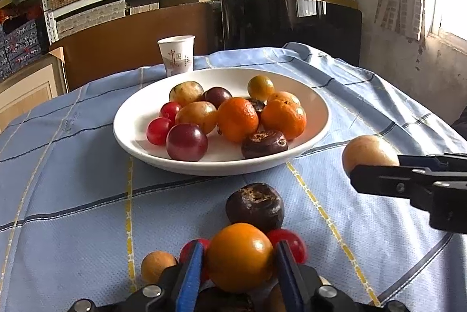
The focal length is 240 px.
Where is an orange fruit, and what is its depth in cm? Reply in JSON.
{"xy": [240, 257], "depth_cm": 11.1}
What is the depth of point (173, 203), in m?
0.198
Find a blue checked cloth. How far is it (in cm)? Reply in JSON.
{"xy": [51, 175], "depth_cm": 22.7}
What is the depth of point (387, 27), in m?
1.004
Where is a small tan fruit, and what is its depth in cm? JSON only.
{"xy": [156, 265], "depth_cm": 13.0}
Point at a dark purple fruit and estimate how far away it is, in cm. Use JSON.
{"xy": [256, 205], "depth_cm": 16.8}
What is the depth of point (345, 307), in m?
0.064
